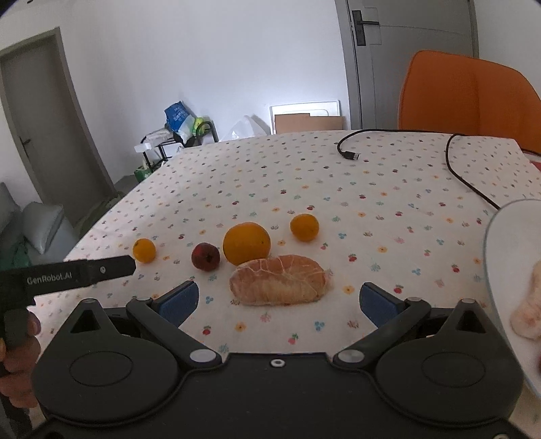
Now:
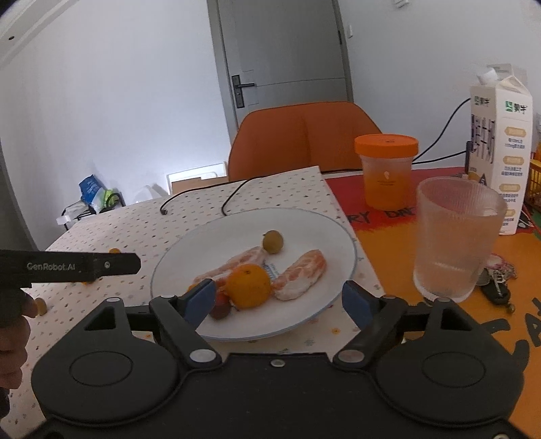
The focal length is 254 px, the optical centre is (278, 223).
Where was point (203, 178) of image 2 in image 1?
[312, 115]
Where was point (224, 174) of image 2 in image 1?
[336, 114]
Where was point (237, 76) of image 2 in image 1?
[359, 11]
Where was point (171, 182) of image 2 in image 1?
[274, 115]
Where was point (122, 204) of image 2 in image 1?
[214, 136]
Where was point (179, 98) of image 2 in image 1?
[288, 26]
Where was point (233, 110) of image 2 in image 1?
[353, 47]
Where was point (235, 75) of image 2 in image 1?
[356, 10]
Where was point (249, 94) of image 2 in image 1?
[372, 33]
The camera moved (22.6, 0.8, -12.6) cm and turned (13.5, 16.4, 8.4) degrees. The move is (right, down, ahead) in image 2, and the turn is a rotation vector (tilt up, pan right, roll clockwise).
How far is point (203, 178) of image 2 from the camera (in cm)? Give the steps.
In image 1: (312, 115)
Lens distortion: too large to triangulate
Depth: about 175.7 cm
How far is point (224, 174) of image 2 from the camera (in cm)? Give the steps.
In image 1: (336, 114)
Lens distortion: too large to triangulate
Depth: about 175.9 cm
